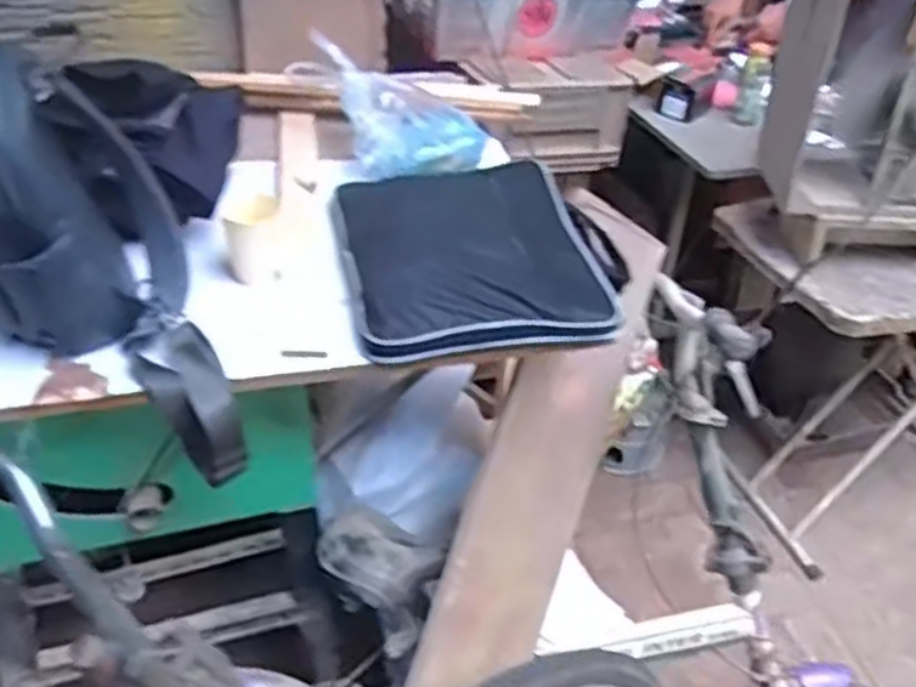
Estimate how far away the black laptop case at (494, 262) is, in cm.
112.6
